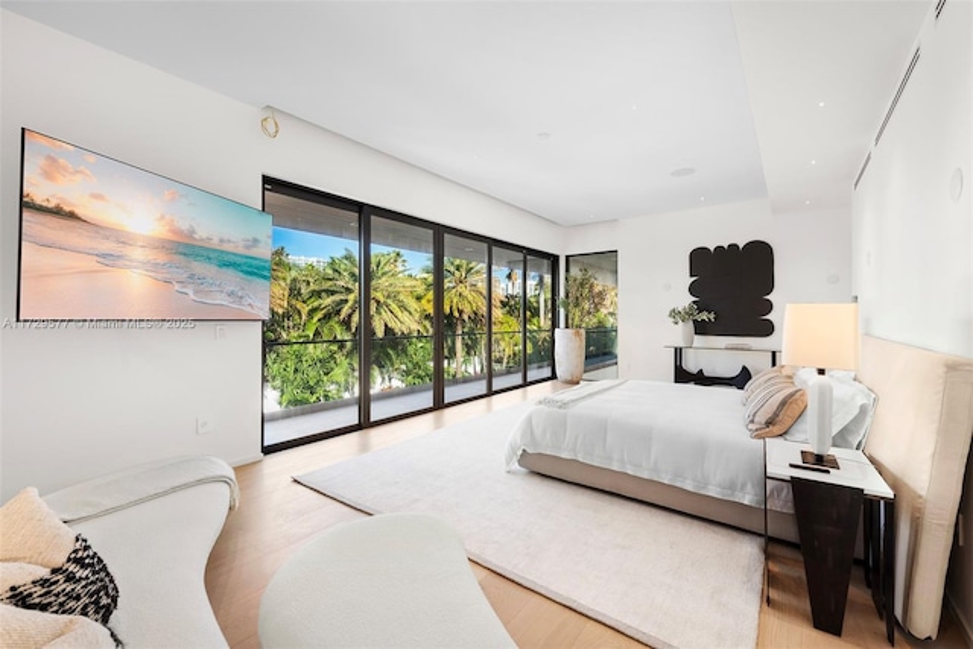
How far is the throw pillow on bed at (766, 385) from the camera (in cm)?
297.6
